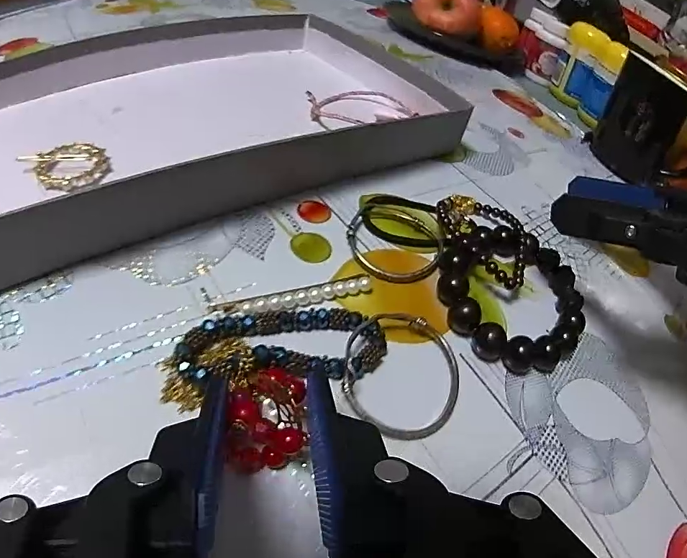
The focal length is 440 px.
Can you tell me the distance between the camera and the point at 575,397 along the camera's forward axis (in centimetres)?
17.3

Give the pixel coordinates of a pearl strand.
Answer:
(299, 297)

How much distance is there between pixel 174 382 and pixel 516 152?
12.02 inches

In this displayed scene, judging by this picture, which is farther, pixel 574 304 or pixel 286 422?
pixel 574 304

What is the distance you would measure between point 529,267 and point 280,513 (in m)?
0.178

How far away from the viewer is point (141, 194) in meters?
0.155

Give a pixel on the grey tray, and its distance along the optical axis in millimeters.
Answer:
(212, 187), 178 millimeters

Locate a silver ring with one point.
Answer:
[403,380]

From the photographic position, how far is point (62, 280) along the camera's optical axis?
0.498 ft

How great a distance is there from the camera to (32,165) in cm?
19.2

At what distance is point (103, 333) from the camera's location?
142 millimetres

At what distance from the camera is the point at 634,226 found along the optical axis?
15.5cm

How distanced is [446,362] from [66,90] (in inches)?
11.88

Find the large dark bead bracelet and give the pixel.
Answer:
(513, 301)

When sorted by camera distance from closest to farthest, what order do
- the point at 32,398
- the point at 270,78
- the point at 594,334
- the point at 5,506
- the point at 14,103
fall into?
the point at 5,506
the point at 32,398
the point at 594,334
the point at 14,103
the point at 270,78

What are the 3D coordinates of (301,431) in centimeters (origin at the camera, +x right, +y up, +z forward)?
(-1.2, -4.8, 13.2)

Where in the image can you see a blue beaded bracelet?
(291, 341)

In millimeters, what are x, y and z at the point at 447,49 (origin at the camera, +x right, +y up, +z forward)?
(141, 284, 495)

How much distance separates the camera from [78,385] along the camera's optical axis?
12.6 centimetres

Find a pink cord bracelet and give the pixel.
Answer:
[360, 106]

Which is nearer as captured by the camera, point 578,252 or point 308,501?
point 308,501

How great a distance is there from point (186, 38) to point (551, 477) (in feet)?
1.190

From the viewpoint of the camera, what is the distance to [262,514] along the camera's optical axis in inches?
4.56
